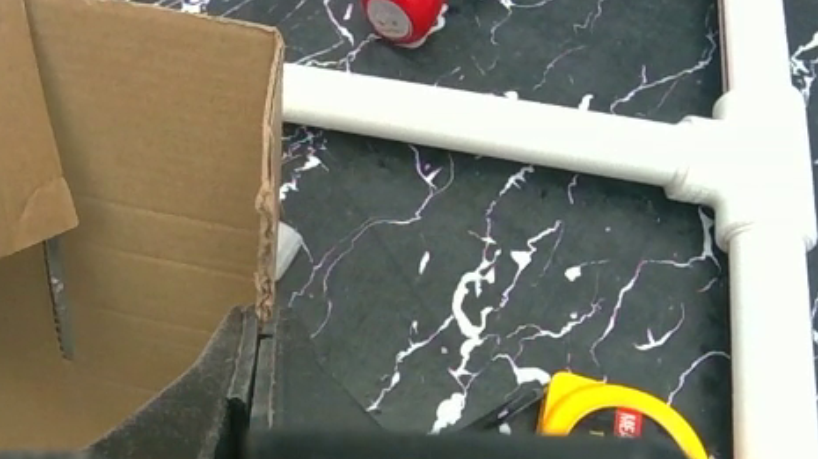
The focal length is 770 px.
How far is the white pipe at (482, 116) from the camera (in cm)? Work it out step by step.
Physical size ≈ 2.4 cm
Edges: (477, 153), (486, 96)
Size in the image = sqrt((486 - 477)^2 + (153 - 96)^2) = 58 px
Distance = focal length * physical size / size in the image = 770 * 2.4 / 58 = 31.9 cm
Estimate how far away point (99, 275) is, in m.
0.189
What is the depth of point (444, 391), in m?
0.286
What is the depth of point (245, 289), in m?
0.189
